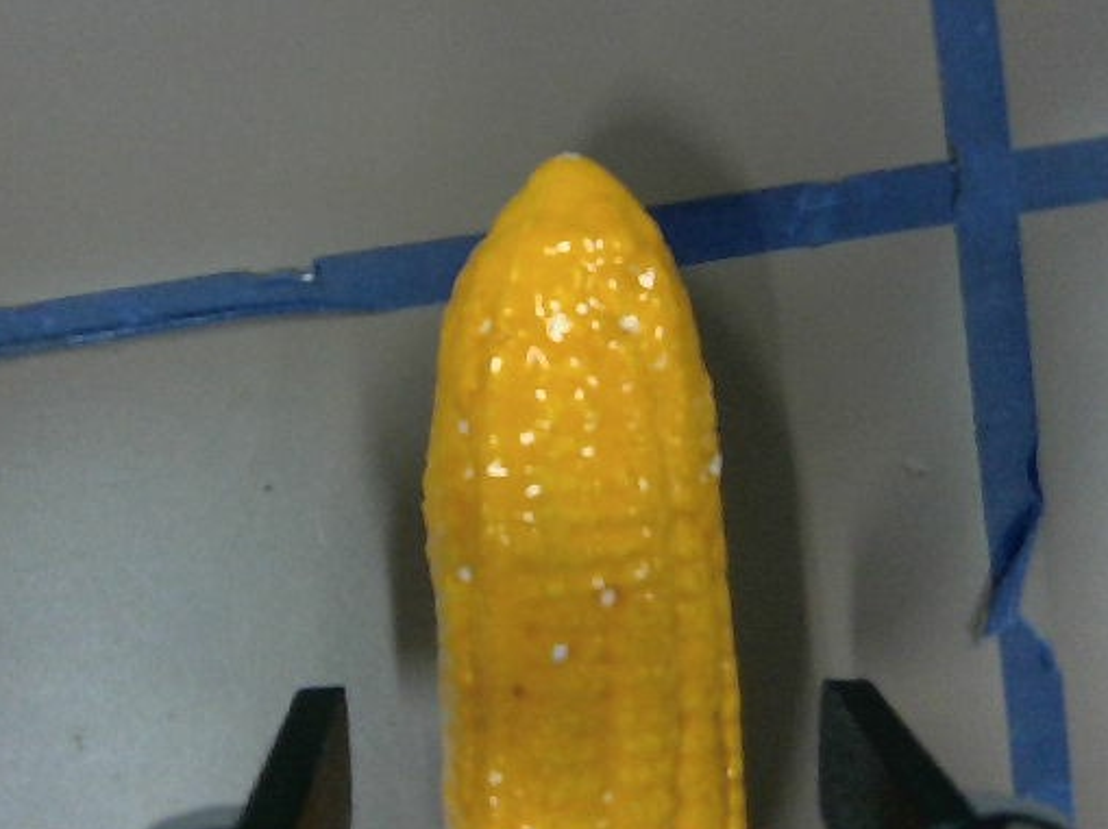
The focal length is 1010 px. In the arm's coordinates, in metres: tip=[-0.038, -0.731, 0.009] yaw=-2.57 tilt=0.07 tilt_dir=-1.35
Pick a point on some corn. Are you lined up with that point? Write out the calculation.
Corn: at (571, 481)
Going straight down, the gripper lands at: (580, 730)
Gap right in the image ~ -0.003 m
Gap up in the image ~ 0.044 m
Image right, in the arm's axes = (cos(yaw), sin(yaw)) = (cos(-2.57), sin(-2.57)) = (-0.841, -0.541)
Image up, in the arm's axes = (-sin(yaw), cos(yaw)) = (0.541, -0.841)
Move = gap right * image right + gap up * image up = -0.003 * (-0.841, -0.541) + 0.044 * (0.541, -0.841) = (0.026, -0.035) m
New position = tip + move = (-0.038, -0.731) + (0.026, -0.035) = (-0.012, -0.766) m
Length of the move = sqrt(0.026**2 + (-0.035)**2) = 0.044 m
Lined up (within 0.02 m)? 0.044 >= 0.02, so no
